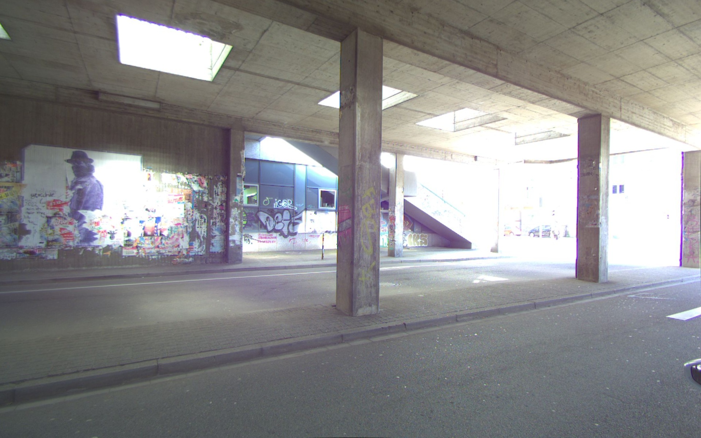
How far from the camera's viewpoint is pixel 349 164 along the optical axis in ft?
17.1

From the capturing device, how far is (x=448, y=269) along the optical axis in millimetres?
11276

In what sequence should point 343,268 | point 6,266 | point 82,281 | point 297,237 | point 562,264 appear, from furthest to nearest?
point 297,237 > point 562,264 > point 6,266 > point 82,281 > point 343,268

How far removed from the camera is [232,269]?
1099 centimetres

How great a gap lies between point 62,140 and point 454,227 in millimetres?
17536

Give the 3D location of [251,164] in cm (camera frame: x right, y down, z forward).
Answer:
(-463, -249, 1628)

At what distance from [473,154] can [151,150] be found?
47.7 ft

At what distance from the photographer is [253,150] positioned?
53.2 feet

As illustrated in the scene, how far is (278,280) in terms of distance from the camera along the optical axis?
883cm

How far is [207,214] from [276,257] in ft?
9.60

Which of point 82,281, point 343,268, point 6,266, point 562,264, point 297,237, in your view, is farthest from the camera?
point 297,237

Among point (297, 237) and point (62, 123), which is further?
point (297, 237)

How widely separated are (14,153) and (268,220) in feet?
29.4

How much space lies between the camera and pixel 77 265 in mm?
10232

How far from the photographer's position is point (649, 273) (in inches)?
396

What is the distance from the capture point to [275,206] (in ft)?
55.3

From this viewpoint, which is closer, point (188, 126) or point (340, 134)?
point (340, 134)

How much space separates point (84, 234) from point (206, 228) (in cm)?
329

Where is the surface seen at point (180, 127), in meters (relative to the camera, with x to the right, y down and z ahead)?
(-5.56, -2.90, 11.58)

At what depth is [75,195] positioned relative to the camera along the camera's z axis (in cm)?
1020

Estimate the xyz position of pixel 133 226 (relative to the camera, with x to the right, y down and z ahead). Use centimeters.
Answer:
(-669, 15, 1096)

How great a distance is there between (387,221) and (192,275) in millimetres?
8931

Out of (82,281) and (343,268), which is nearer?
(343,268)
